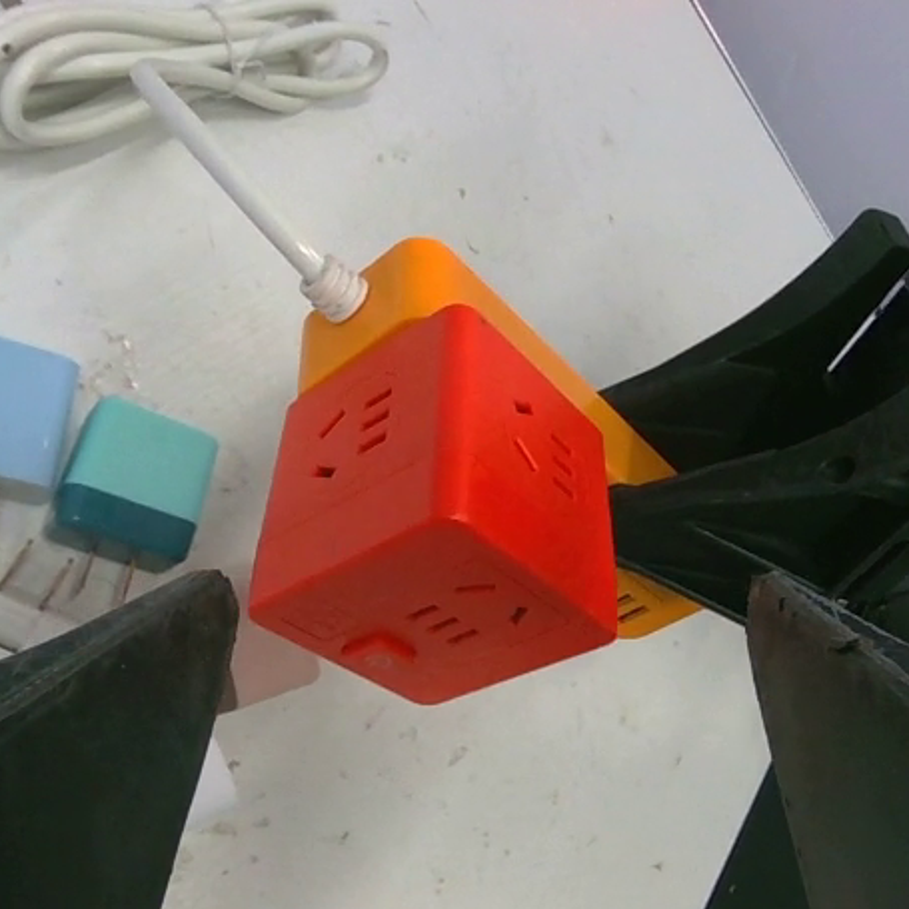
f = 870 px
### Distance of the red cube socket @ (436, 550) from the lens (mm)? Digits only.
160

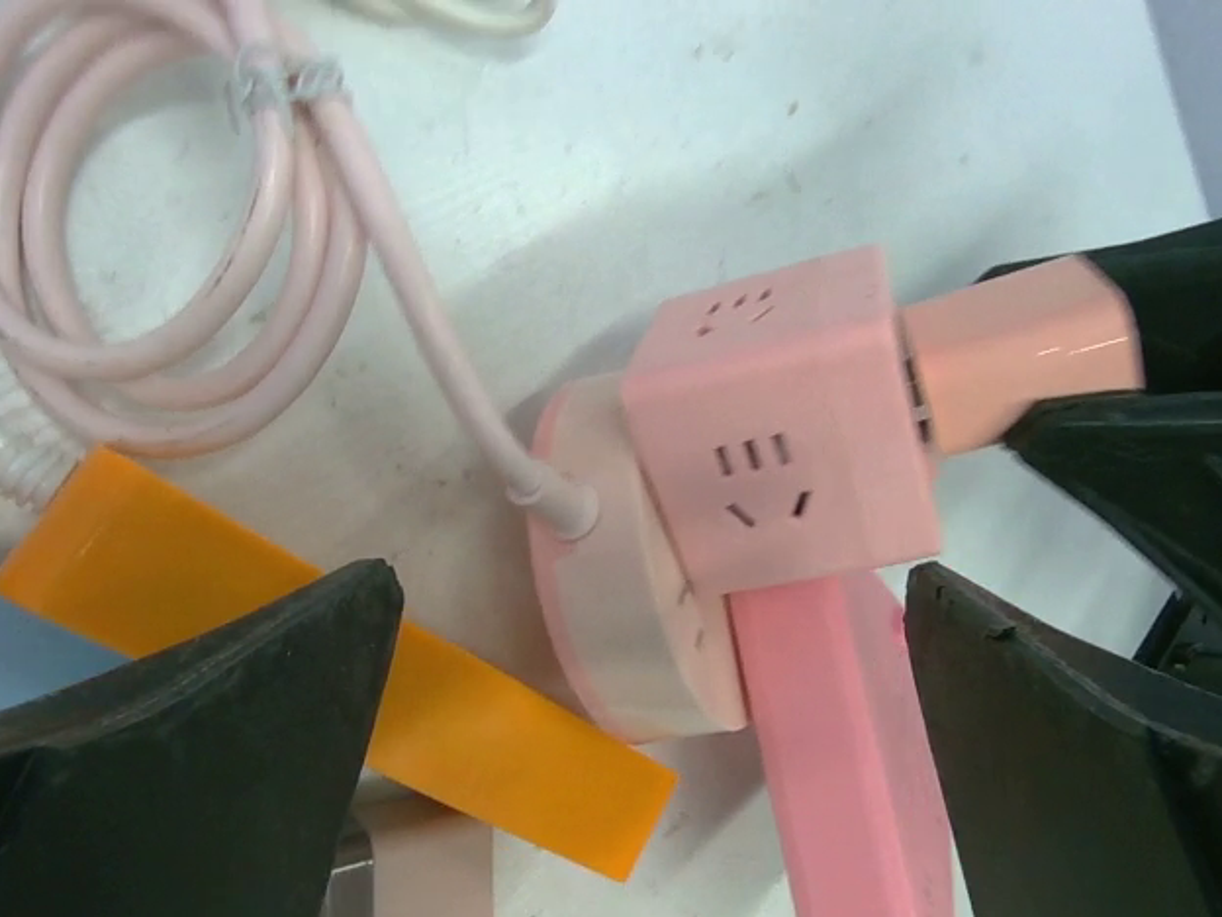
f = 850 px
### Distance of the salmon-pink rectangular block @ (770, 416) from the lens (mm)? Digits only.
174

